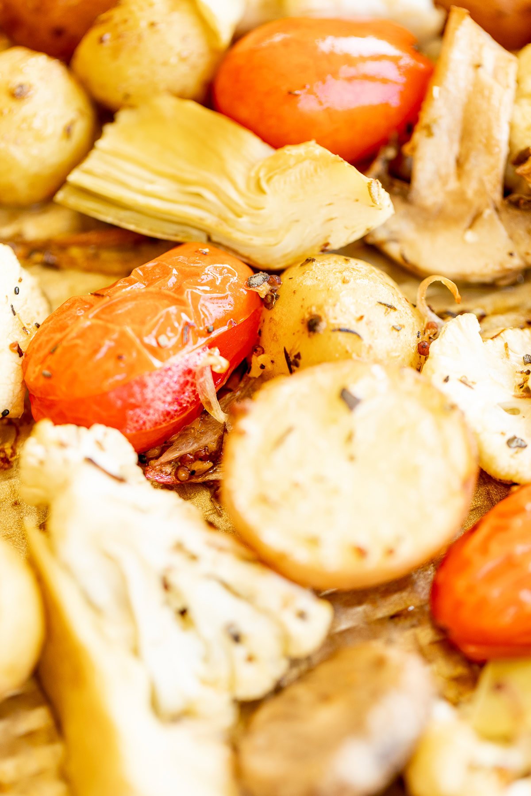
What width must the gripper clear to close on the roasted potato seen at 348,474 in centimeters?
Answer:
Roughly 3.2 cm
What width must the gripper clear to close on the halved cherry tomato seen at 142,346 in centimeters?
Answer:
Roughly 2.2 cm
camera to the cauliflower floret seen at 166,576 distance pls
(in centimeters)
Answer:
Roughly 11.6 cm
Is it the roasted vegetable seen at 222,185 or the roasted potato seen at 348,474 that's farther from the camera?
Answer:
The roasted vegetable
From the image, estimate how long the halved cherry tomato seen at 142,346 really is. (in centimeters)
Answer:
Roughly 3.7 cm
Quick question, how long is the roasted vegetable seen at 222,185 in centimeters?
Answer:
Roughly 5.1 cm
